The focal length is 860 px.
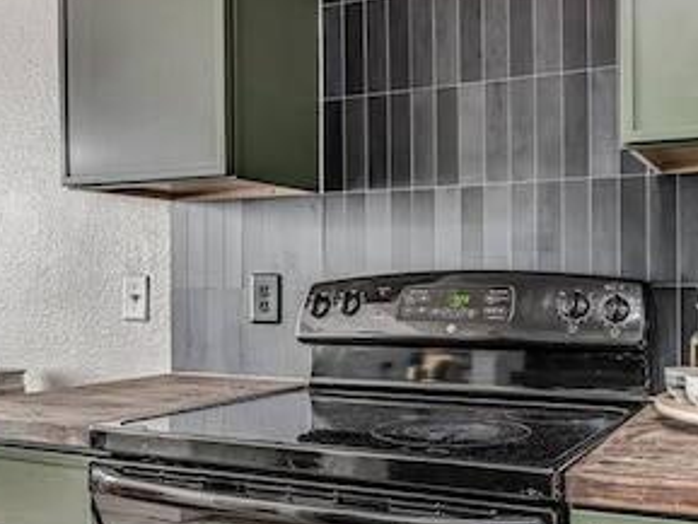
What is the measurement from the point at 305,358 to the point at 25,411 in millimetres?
655

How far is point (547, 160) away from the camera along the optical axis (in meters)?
1.85

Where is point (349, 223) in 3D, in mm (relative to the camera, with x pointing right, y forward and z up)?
(6, 2116, 93)

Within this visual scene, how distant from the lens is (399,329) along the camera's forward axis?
1.90 metres

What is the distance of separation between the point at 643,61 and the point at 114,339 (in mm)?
1736

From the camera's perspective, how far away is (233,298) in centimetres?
230

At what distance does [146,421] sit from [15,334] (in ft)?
4.55

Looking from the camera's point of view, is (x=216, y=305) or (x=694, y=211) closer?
(x=694, y=211)

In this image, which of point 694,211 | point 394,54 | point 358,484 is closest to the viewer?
point 358,484

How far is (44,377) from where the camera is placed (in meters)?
2.73

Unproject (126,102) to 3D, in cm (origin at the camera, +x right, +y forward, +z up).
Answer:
(-49, 205, 36)

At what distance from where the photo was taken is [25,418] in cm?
165

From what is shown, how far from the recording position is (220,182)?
2050 mm

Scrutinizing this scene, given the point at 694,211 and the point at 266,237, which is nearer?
the point at 694,211

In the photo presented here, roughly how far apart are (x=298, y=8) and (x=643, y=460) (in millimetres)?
1429

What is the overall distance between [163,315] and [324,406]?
2.77 feet

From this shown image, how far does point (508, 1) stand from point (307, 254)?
771 mm

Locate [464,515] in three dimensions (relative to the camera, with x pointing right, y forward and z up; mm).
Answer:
(157, 1134, -341)

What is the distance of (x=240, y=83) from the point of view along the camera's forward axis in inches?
75.8

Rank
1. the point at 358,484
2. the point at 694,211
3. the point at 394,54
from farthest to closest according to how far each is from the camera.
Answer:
the point at 394,54 → the point at 694,211 → the point at 358,484

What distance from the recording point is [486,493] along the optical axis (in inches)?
44.4

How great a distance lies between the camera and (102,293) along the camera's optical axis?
2.60 meters
